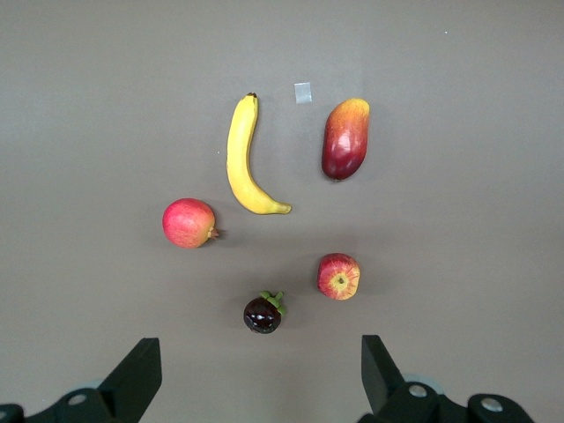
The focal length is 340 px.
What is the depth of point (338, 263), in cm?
51.5
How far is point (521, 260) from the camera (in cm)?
55.4
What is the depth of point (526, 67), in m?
0.506
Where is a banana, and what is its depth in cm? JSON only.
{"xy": [242, 159], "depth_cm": 51.9}
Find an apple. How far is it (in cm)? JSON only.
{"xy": [338, 276], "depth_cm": 50.8}
